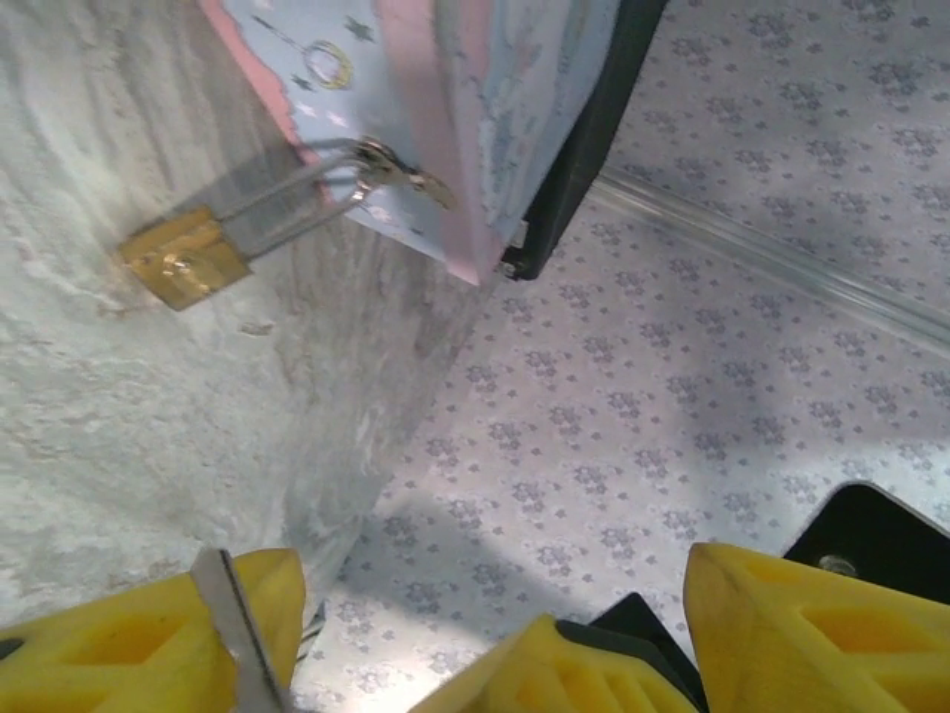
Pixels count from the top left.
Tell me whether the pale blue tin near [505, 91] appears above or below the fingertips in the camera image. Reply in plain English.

The pale blue tin near [505, 91] appears above the fingertips in the camera image.

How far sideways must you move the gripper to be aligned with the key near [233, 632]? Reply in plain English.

The arm's lateral step to align the jaws with the key near [233, 632] is 3.1cm left.

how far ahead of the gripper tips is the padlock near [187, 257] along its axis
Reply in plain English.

The remaining forward travel before the fingers are even with the padlock near [187, 257] is 8.5cm.

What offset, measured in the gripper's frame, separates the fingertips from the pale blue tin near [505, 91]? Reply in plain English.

In the end effector's own frame, reaching the pale blue tin near [505, 91] takes a move of 0.4cm right, 6.9cm up and 10.5cm forward.

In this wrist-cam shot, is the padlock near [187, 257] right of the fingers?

No

